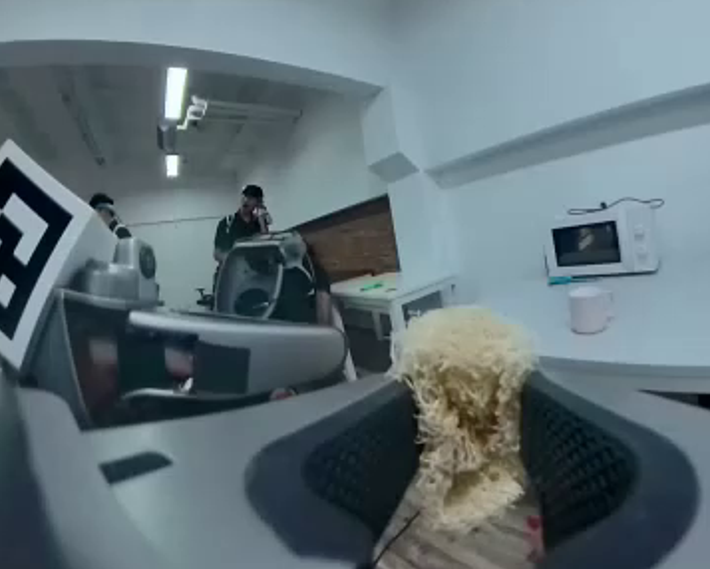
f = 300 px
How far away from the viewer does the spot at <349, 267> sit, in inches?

131.0 in.

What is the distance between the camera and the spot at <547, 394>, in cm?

7.8 cm.

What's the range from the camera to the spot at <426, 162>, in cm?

184.6 cm.

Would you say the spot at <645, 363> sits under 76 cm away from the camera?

Yes.

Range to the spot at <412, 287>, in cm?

160.4 cm.

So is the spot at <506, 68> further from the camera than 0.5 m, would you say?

Yes.

